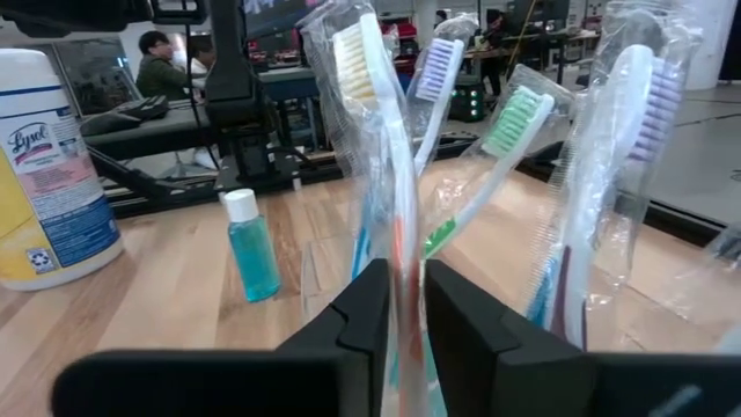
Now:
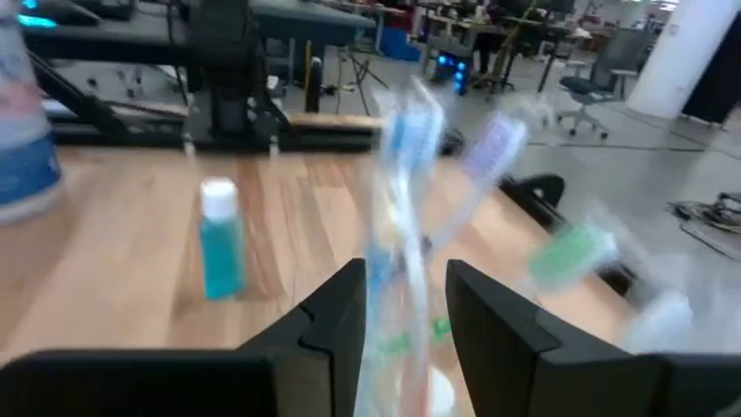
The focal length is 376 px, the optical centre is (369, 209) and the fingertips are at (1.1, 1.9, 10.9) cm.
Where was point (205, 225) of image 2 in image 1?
[232, 230]
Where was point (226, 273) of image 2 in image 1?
[262, 279]
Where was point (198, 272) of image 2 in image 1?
[239, 286]
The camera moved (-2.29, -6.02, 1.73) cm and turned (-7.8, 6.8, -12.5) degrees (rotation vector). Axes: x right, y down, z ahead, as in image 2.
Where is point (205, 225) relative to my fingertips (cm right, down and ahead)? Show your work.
In image 1: (232, 230)
Lens distortion: small
With the camera's turn undone = (232, 230) rotated by (7.8, -6.8, 12.5) degrees = (182, 142)
Parallax in y = 142 − 225 = -83 px
Pixels from centre = 142 − 209 = -67 px
Depth = (focal length × move down − pixels from centre × move ahead) / parallax = (376 × (-6.02) − (-67) × 1.73) / (-83) = (-2263.52 − (-115.91)) / (-83) = -2147.61 / (-83) = 25.9 cm
Right of the camera = (x − centre x) × depth / focal length = (205 − 369) × 25.9 / 376 = -11.3 cm
Down from the camera = (y − centre y) × depth / focal length = (225 − 209) × 25.9 / 376 = 1.1 cm
Offset = (right, down, depth) − fingertips = (-11.3, 1.1, 25.9) − (1.1, 1.9, 10.9) = (-12.4, -0.8, 15.0) cm
Between the fingers? no
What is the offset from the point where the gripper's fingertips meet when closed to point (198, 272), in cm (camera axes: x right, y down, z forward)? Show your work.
In image 1: (239, 286)
Lens distortion: small
With the camera's turn undone = (239, 286) rotated by (7.8, -6.8, 12.5) degrees = (180, 201)
Parallax in y = 201 − 272 = -71 px
Pixels from centre = 201 − 209 = -8 px
Depth = (focal length × move down − pixels from centre × move ahead) / parallax = (376 × (-6.02) − (-8) × 1.73) / (-71) = (-2263.52 − (-13.84)) / (-71) = -2249.68 / (-71) = 31.7 cm
Right of the camera = (x − centre x) × depth / focal length = (198 − 369) × 31.7 / 376 = -14.4 cm
Down from the camera = (y − centre y) × depth / focal length = (272 − 209) × 31.7 / 376 = 5.3 cm
Offset = (right, down, depth) − fingertips = (-14.4, 5.3, 31.7) − (1.1, 1.9, 10.9) = (-15.5, 3.4, 20.8) cm
Between the fingers? no
